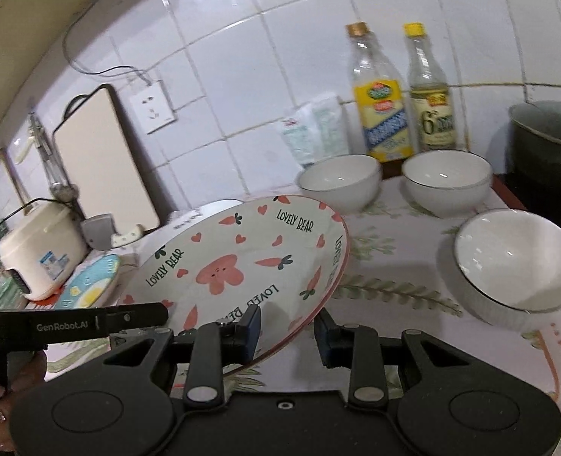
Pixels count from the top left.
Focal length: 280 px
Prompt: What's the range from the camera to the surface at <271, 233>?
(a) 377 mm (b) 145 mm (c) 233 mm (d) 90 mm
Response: (c)

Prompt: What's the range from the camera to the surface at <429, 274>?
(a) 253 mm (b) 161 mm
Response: (a)

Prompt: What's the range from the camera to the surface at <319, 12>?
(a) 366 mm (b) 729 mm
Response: (a)

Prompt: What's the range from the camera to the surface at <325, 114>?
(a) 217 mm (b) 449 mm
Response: (b)

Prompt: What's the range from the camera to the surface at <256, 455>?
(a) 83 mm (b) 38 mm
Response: (b)

